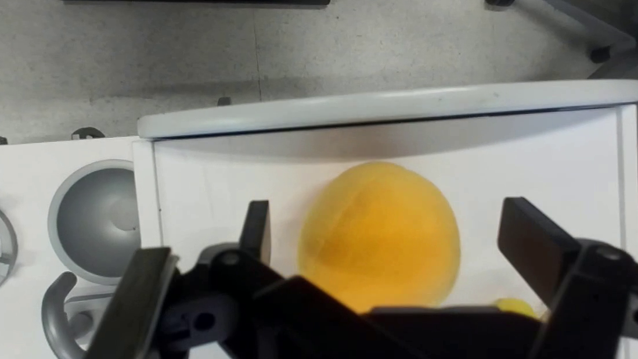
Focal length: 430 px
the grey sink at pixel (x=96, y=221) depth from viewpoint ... 577 millimetres
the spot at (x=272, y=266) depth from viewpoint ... 206 millimetres
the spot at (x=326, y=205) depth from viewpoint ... 171 millimetres
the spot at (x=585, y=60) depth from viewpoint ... 1134 millimetres
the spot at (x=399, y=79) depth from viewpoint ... 1052 millimetres
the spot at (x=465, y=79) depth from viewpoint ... 1082 millimetres
